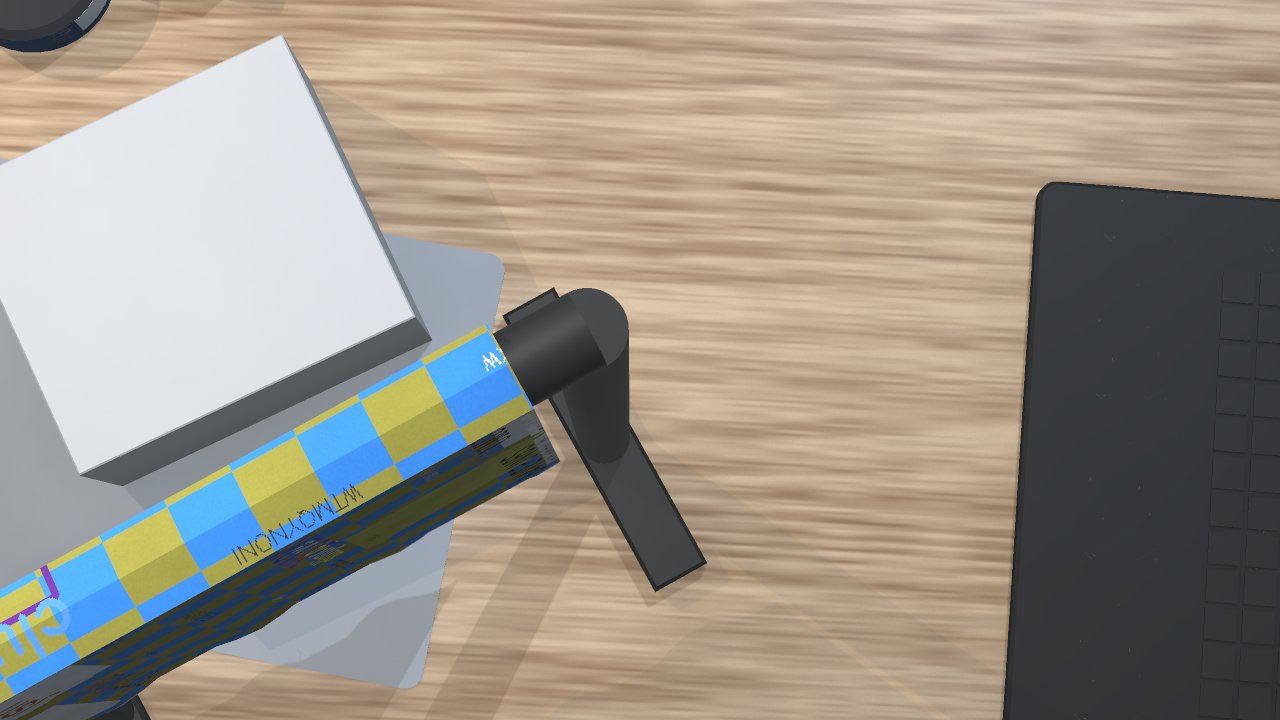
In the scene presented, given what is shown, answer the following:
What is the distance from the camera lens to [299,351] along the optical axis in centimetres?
109.3

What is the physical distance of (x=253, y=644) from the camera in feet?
3.85

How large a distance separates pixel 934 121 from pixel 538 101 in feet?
0.67

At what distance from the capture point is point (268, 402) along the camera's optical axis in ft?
3.73

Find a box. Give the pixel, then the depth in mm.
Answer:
(195, 266), 1098 mm

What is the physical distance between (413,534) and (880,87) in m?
0.45

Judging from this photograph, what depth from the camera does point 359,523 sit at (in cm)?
74.1

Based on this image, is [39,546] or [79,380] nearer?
[79,380]

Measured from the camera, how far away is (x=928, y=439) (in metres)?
1.19

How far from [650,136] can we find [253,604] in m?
0.47

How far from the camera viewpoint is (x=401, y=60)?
1207 millimetres

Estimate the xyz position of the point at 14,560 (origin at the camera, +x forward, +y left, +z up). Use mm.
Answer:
(1178, 317, -101)

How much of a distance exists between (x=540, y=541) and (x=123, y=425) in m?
0.22

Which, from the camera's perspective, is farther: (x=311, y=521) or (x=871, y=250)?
(x=871, y=250)

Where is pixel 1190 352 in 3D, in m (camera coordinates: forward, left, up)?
(1.180, -0.279, 0.004)

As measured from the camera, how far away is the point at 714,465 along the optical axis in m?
1.19

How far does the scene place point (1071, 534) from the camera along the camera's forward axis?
46.05 inches

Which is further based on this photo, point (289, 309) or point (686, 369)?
point (686, 369)
